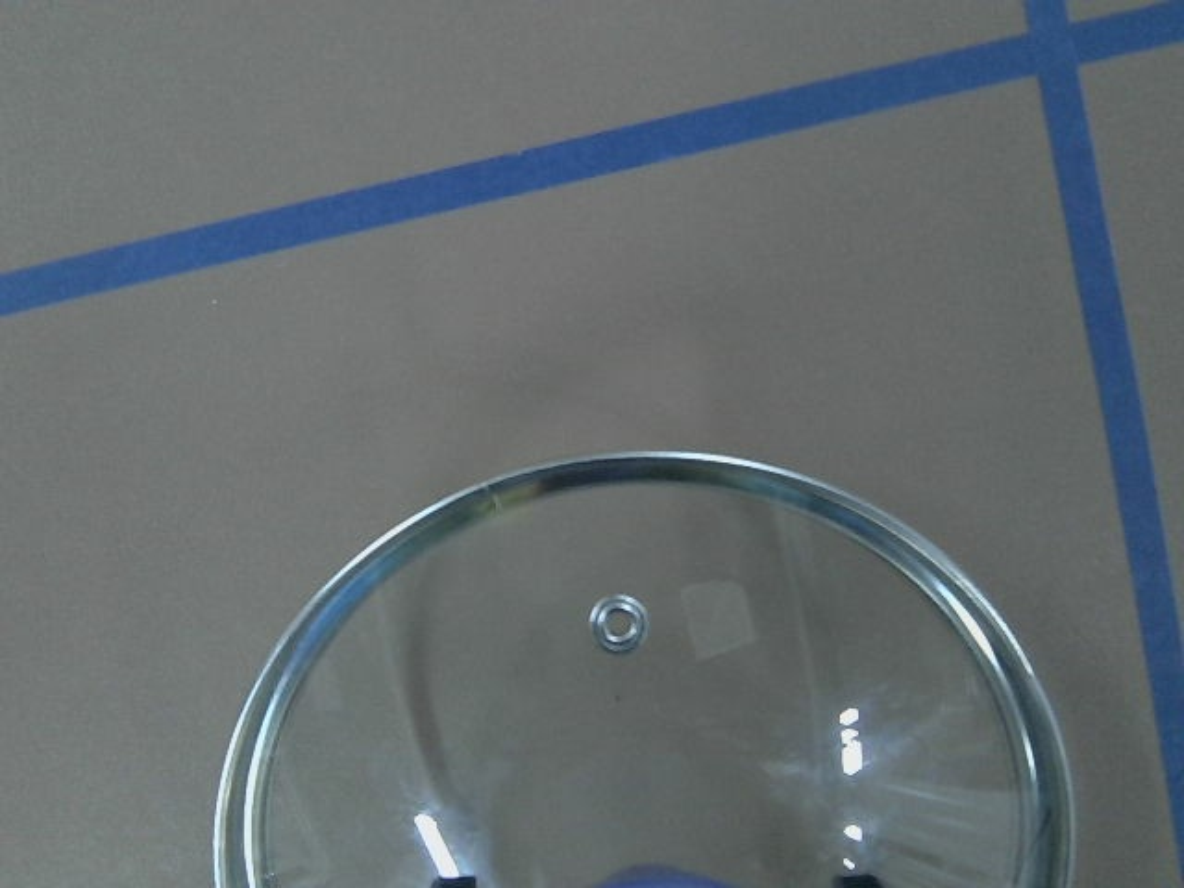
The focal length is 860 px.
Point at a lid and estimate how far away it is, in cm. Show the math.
Pixel: (639, 670)
Opposite edges: (263, 670), (1029, 670)
Apparent size = 1029 - 263 = 766 px
True size ~ 16.9 cm
Depth = focal length * true size / apparent size = 860 * 16.9 / 766 = 19.0 cm
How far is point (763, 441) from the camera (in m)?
0.216
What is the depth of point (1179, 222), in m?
0.211
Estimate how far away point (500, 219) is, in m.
0.211
